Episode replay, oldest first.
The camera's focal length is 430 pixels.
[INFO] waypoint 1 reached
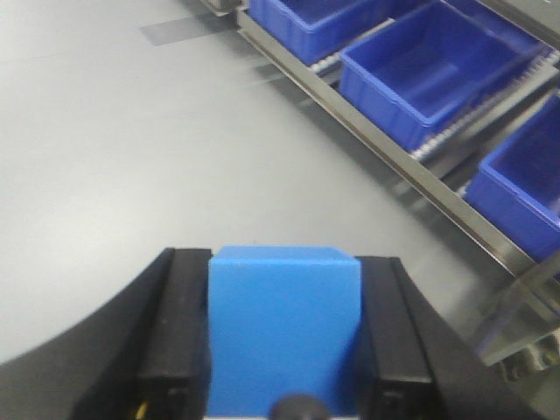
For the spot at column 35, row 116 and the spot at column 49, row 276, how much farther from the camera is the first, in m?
0.32 m
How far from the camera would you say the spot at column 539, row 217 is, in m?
1.01 m
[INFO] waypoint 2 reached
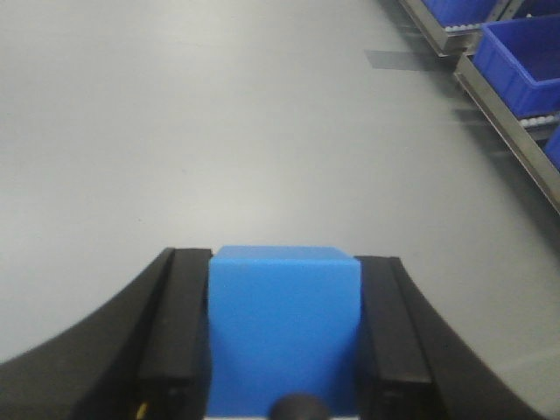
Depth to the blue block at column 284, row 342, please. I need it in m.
0.10 m
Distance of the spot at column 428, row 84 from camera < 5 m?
Yes
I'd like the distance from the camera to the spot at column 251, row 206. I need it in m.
1.30 m
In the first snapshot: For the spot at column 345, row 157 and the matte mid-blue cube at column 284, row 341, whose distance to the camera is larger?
The spot at column 345, row 157
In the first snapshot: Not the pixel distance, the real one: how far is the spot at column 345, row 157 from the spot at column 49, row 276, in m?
1.03 m
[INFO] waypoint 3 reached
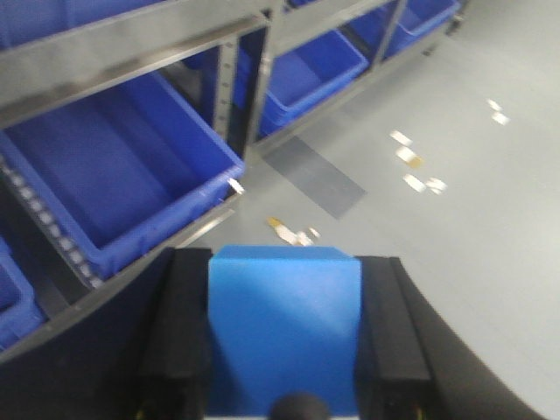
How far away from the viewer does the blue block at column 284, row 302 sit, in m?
0.10 m
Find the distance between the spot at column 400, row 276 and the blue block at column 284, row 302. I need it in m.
0.03 m
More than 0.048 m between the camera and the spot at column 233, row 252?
Yes
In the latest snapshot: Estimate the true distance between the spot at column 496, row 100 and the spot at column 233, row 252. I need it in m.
2.17 m
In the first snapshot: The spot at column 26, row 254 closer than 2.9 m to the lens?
Yes
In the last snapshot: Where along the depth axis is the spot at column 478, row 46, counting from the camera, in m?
2.25 m
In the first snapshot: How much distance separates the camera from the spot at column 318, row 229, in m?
1.36 m
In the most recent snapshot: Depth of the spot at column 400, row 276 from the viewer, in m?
0.10 m
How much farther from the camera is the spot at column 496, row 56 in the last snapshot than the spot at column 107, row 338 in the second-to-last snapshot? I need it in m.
2.16 m
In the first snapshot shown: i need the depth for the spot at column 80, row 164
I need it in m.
1.40 m
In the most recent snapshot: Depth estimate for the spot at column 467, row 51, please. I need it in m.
2.19 m
